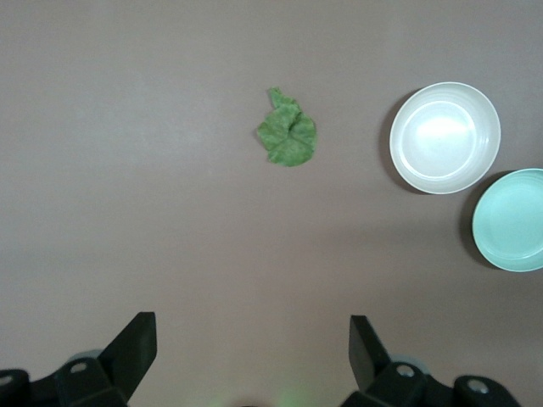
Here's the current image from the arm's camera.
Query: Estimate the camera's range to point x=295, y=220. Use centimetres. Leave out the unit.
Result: 63.7
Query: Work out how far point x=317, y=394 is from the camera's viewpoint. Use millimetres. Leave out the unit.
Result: 698
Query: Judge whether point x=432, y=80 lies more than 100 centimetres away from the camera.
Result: No.
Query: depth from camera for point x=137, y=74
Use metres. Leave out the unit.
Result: 0.593
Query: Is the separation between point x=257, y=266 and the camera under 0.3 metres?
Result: No.
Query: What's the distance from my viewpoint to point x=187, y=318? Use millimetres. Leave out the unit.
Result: 671
